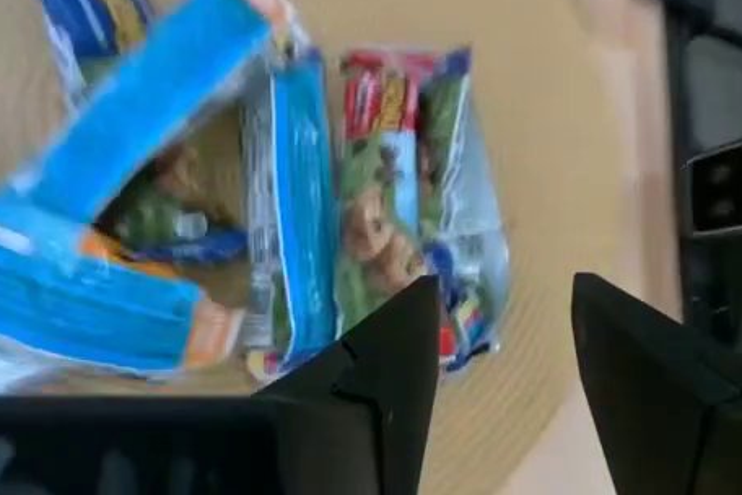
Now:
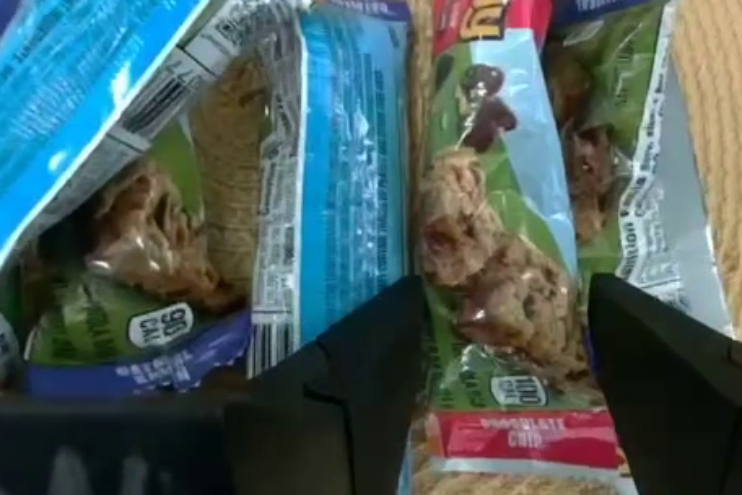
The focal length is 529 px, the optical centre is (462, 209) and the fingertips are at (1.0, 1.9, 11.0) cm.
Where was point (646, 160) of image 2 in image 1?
[456, 157]
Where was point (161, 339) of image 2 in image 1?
[188, 232]
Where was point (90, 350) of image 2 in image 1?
[154, 234]
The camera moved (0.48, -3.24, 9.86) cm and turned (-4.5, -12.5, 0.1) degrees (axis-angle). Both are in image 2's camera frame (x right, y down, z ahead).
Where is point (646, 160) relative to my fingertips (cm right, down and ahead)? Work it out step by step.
In image 1: (456, 157)
Lens distortion: small
Without the rotation = (456, 157) rotated by (4.5, 12.5, -0.1) degrees = (574, 113)
Shift in x = 574 − 646 = -72 px
Pixels from centre = 574 − 462 = 112 px
Depth = (focal length × move right − pixels from centre × move ahead) ÷ shift = (529 × 0.48 − 112 × 9.86) ÷ (-72) = (253.92 − 1104.32) ÷ (-72) = -850.4 ÷ (-72) = 11.8 cm
Right of the camera = (x − centre x) × depth ÷ focal length = (646 − 462) × 11.8 ÷ 529 = 4.1 cm
Down from the camera = (y − centre y) × depth ÷ focal length = (160 − 209) × 11.8 ÷ 529 = -1.1 cm
Offset = (right, down, depth) − fingertips = (4.1, -1.1, 11.8) − (1.0, 1.9, 11.0) = (3.1, -3.0, 0.8) cm
Would the fingertips close on that exact spot? no
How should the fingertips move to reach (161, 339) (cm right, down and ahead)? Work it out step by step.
In image 1: (188, 232)
Lens distortion: small
Without the rotation = (188, 232) rotated by (4.5, 12.5, -0.1) degrees = (322, 190)
Shift in x = 322 − 161 = 161 px
Pixels from centre = 322 − 462 = -140 px
Depth = (focal length × move right − pixels from centre × move ahead) ÷ shift = (529 × 0.48 − (-140) × 9.86) ÷ 161 = (253.92 − (-1380.4)) ÷ 161 = 1634.32 ÷ 161 = 10.2 cm
Right of the camera = (x − centre x) × depth ÷ focal length = (161 − 462) × 10.2 ÷ 529 = -5.8 cm
Down from the camera = (y − centre y) × depth ÷ focal length = (339 − 209) × 10.2 ÷ 529 = 2.5 cm
Offset = (right, down, depth) − fingertips = (-5.8, 2.5, 10.2) − (1.0, 1.9, 11.0) = (-6.8, 0.6, -0.8) cm
Would the fingertips close on that exact spot? no
